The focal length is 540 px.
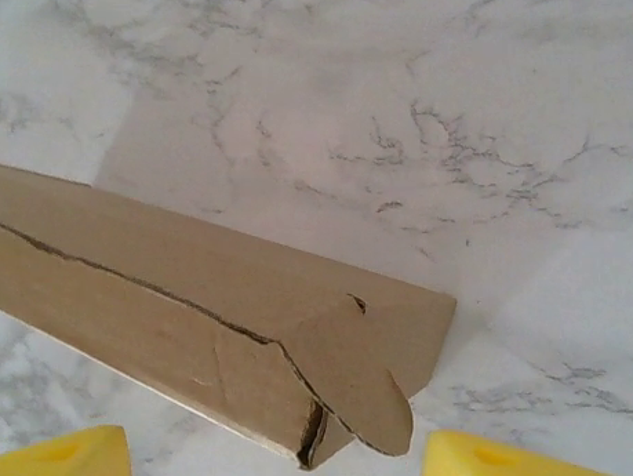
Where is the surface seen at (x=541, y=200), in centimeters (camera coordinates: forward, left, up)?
(29.1, -11.6, 1.9)

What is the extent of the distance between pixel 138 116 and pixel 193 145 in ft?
0.195

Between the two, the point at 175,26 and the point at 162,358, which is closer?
the point at 162,358

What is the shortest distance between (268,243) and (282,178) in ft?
0.149

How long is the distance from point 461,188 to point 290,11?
168 millimetres

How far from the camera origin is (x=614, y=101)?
286 millimetres

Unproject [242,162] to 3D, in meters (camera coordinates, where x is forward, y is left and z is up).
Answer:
(0.362, 0.050, 0.051)

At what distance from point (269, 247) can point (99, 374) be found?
6.67 inches

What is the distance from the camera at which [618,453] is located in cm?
26.2

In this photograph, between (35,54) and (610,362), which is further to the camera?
(35,54)

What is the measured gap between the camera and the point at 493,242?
0.297m

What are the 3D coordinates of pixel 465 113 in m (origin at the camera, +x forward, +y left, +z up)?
(0.312, -0.083, 0.070)

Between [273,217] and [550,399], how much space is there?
0.185 meters

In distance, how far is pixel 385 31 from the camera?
0.338 m

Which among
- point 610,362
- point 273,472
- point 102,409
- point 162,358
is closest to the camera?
point 162,358

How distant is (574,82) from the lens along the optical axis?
0.964 ft

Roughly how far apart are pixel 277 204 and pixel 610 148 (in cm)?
18.5

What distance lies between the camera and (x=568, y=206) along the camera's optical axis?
0.938 feet

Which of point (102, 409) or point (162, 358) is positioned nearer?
point (162, 358)

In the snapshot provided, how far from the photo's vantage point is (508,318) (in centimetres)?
28.8

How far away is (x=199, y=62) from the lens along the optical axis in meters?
0.388

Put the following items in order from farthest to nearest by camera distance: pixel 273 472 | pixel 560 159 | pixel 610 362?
pixel 273 472
pixel 560 159
pixel 610 362

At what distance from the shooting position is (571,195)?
0.939 feet
